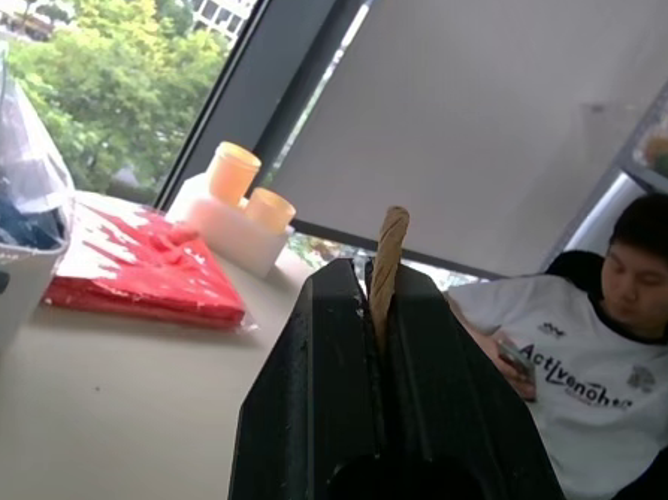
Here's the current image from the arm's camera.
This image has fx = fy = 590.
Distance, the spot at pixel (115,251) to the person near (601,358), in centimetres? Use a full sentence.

The distance of the spot at pixel (115,251) from the person near (601,358) is about 80.5 centimetres.

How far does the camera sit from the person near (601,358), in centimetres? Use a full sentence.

Seen from the camera, the person near (601,358) lies at a depth of 100.2 centimetres.

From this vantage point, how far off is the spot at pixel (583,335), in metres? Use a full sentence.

Seen from the camera, the spot at pixel (583,335) lies at a depth of 1.025 metres.

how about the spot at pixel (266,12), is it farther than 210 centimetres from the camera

No.

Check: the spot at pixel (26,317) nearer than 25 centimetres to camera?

No.

